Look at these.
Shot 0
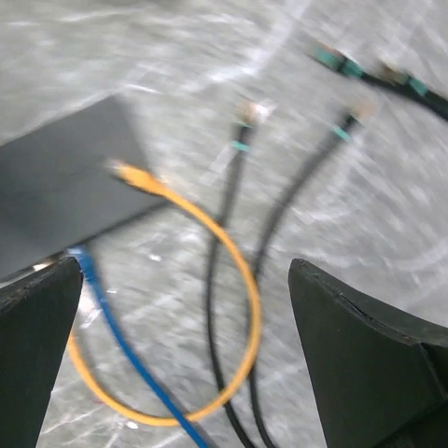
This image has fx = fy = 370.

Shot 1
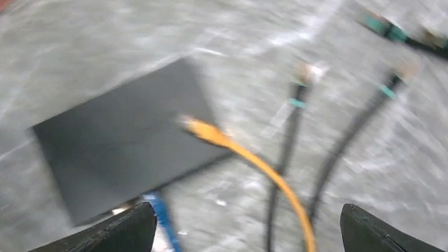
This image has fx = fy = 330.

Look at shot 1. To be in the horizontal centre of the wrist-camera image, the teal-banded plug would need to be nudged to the left.
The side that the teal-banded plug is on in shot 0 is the right.
